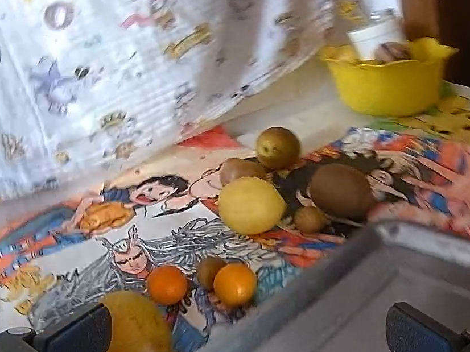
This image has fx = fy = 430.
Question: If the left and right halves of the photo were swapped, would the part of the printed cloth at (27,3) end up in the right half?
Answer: Yes.

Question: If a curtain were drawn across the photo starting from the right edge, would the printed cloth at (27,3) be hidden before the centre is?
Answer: No.

